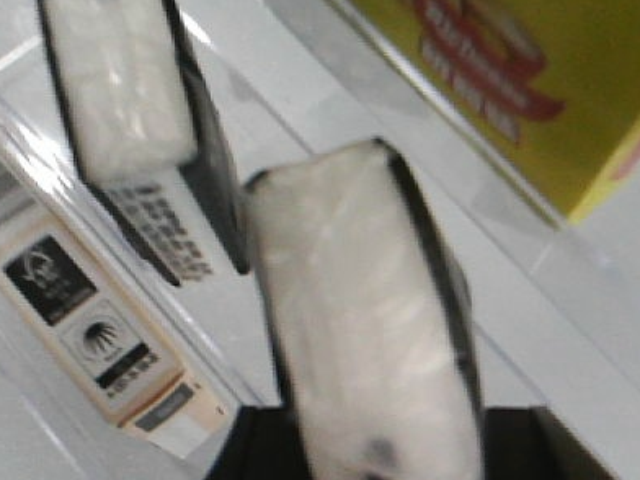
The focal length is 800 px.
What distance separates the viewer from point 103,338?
0.696 ft

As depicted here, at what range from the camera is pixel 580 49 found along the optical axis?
11.0 centimetres

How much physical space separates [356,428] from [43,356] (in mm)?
233

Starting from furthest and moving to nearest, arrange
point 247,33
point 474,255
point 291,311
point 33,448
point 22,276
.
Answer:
point 247,33, point 474,255, point 33,448, point 22,276, point 291,311

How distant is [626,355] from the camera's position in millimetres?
297

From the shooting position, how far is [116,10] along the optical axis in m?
0.169

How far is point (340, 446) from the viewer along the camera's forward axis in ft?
0.295

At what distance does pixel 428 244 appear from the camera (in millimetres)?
96

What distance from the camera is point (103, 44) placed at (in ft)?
0.547

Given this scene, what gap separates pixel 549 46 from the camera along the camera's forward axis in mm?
117

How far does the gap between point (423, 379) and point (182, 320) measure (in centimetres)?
21.9

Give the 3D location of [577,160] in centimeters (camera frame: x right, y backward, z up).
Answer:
(4.3, -13.3, 1.3)

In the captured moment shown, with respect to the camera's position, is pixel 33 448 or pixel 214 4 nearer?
pixel 33 448

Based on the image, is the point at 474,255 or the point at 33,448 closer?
the point at 33,448

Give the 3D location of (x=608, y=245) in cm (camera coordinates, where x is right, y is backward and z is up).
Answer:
(11.4, -31.2, -0.2)

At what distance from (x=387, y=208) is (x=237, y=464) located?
3.7cm

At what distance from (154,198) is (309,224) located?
8.2 cm

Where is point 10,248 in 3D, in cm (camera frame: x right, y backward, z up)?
(-8.1, -21.9, -0.2)

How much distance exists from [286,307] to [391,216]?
0.054ft

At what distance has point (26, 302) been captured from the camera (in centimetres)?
21.5

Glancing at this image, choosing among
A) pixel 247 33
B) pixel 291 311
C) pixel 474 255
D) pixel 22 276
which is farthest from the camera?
pixel 247 33

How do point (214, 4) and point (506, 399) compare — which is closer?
point (506, 399)

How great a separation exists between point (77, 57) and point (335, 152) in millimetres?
85
